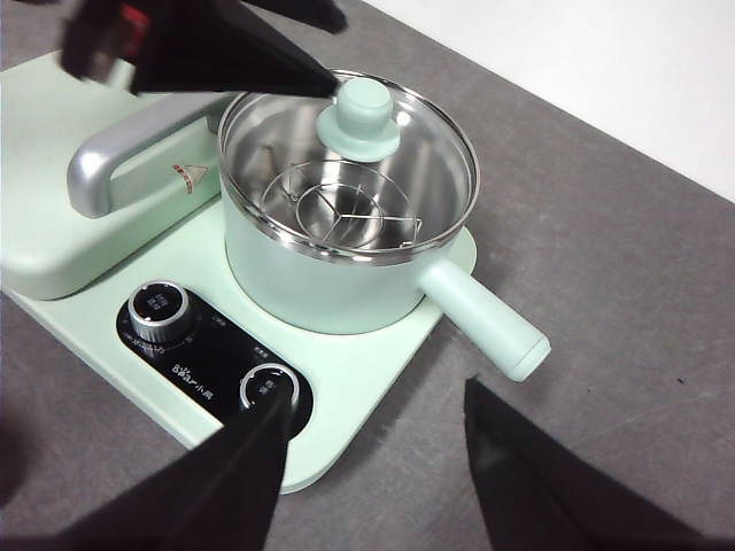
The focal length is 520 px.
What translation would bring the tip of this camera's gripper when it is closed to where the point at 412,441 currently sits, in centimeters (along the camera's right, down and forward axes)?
(2.4, 8.8, 24.1)

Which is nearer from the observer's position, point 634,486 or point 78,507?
point 78,507

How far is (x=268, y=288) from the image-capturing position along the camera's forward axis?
31.6cm

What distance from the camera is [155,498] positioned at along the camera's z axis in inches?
2.93

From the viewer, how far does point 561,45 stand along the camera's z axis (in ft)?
2.032

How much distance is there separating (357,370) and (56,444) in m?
0.190

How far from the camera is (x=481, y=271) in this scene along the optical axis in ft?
1.539

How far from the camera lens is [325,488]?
0.335 metres

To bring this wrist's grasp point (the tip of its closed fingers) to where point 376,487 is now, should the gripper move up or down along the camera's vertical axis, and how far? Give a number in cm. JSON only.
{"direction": "down", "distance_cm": 11.1}

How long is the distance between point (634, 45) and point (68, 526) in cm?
67.3

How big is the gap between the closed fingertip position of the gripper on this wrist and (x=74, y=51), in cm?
18.8

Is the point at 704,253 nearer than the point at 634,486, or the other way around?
the point at 634,486

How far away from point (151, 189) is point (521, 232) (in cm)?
33.8

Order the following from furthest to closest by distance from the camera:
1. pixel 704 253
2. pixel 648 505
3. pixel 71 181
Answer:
pixel 704 253
pixel 71 181
pixel 648 505

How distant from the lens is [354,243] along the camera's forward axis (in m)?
0.369

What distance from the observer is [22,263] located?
0.956 feet

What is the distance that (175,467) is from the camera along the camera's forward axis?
83 millimetres

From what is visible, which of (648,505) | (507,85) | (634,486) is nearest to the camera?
(648,505)

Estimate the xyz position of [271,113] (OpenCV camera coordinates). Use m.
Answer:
(-0.066, -0.102, 0.328)

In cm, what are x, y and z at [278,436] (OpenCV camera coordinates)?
(-2.0, 3.3, 10.6)

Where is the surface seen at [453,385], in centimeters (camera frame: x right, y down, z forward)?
(5.8, 8.5, 39.7)

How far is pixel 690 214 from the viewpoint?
22.81 inches

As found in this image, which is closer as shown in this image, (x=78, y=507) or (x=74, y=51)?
(x=74, y=51)

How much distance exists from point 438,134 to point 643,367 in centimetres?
27.3

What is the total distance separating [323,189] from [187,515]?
0.317m

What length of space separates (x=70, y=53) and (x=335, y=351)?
209mm

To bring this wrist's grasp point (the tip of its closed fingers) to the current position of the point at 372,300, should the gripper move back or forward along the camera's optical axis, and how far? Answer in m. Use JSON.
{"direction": "forward", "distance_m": 0.184}
